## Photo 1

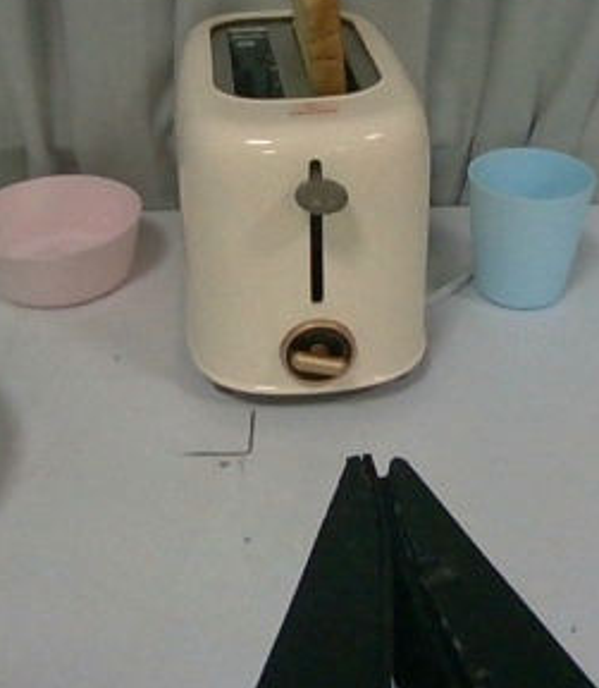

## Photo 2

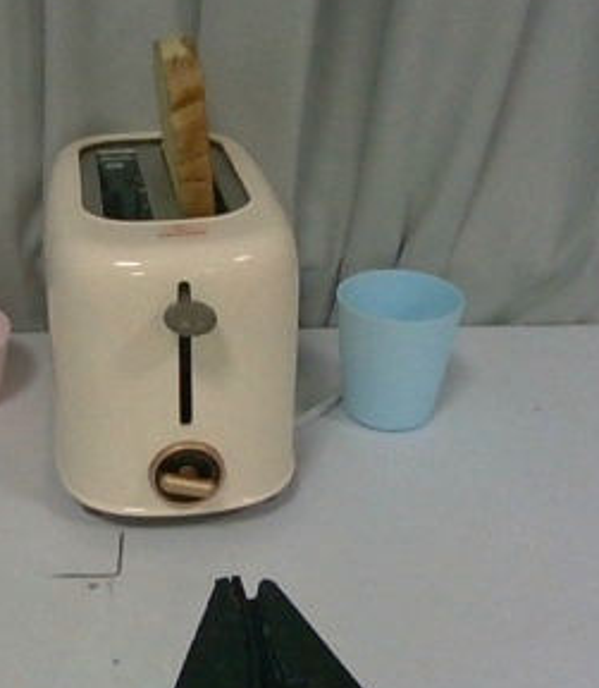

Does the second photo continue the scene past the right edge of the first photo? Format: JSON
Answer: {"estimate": "yes"}
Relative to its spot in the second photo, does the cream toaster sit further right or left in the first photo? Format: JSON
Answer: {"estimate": "right"}
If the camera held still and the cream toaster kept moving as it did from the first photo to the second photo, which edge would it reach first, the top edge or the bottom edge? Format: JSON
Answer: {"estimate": "the bottom edge"}
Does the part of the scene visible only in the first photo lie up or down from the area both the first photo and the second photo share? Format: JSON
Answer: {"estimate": "down"}
